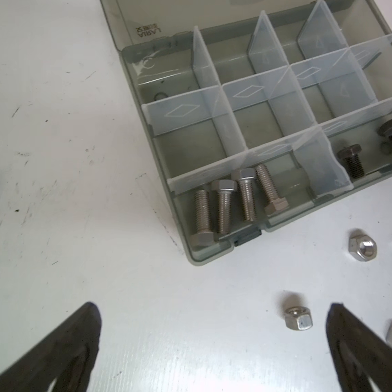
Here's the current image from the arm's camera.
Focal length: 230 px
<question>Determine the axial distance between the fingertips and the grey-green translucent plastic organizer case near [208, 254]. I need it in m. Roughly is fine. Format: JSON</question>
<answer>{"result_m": 0.08}</answer>
